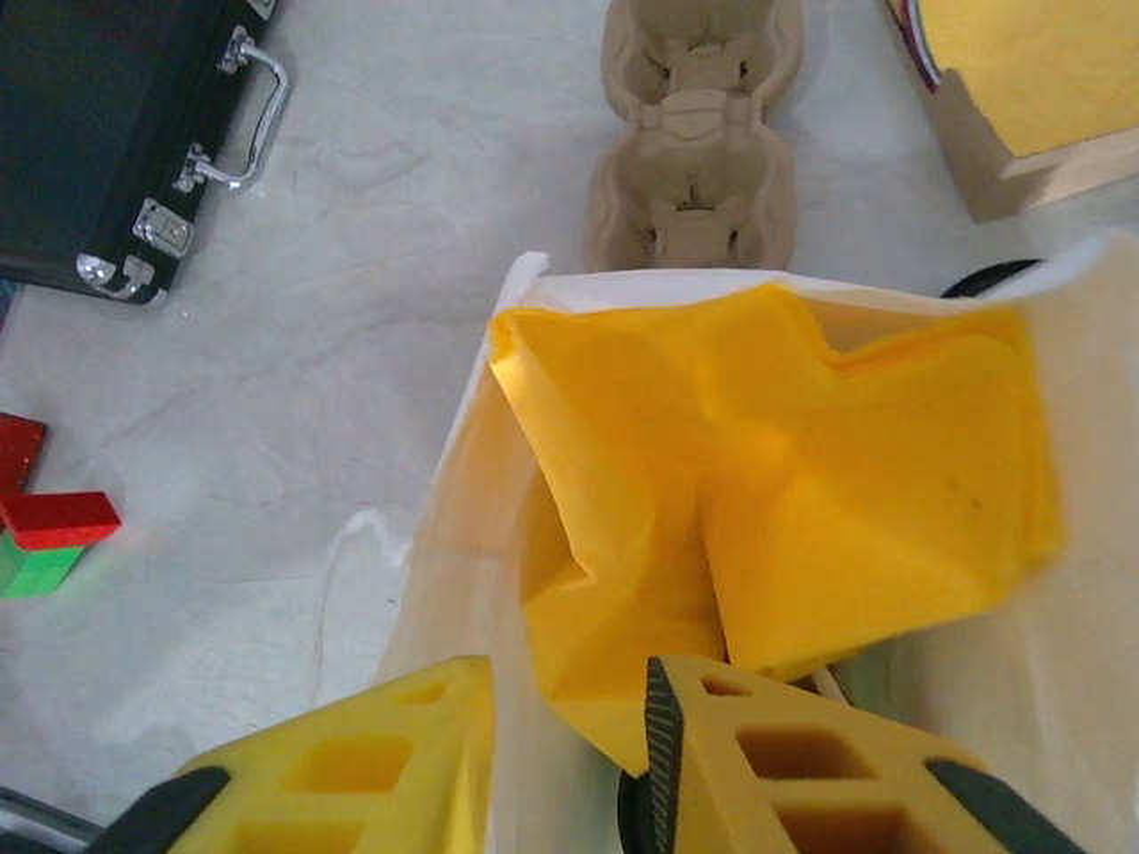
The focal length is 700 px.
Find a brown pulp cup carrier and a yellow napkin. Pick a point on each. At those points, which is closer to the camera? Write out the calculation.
Brown pulp cup carrier: pixel (694, 191), depth ≈ 39.3 cm
Yellow napkin: pixel (844, 523), depth ≈ 19.4 cm
Comparison: 19.4 < 39.3
Closer to the camera: yellow napkin
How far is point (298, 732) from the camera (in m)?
0.070
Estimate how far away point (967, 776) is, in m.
0.060
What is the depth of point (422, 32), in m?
0.500
